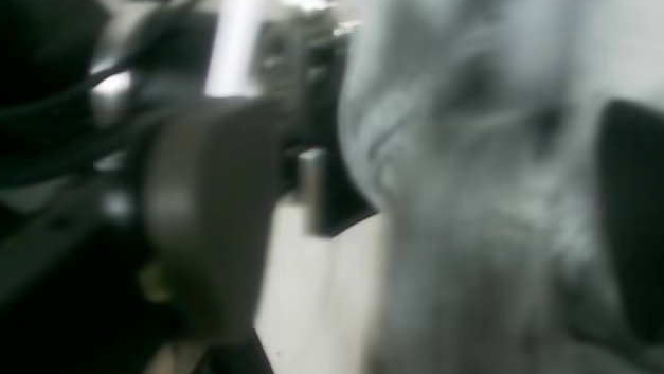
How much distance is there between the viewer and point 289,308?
0.332m

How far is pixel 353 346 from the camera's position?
28.4 cm

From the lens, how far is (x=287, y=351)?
0.321 m

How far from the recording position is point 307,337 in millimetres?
313

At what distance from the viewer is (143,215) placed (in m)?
0.080

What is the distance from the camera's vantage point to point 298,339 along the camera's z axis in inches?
12.47
